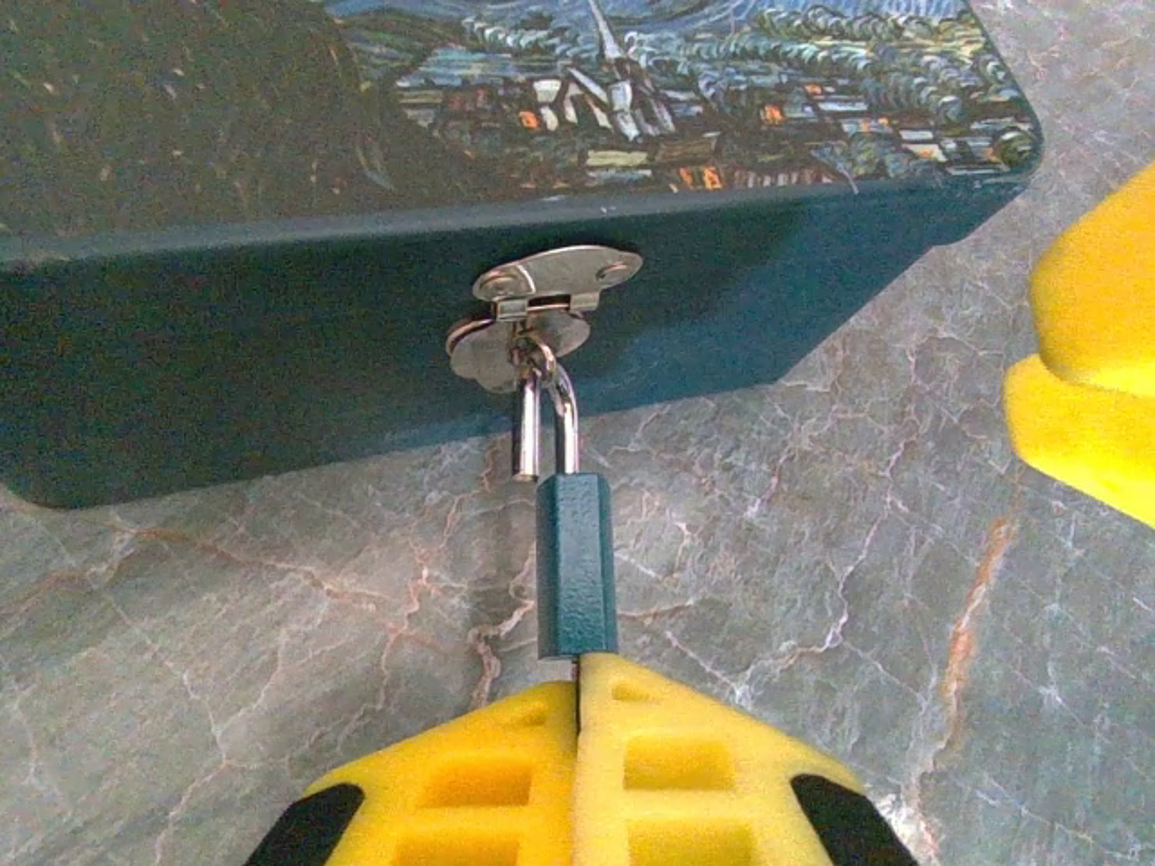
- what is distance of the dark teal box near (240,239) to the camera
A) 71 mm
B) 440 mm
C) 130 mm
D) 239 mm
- A) 71 mm
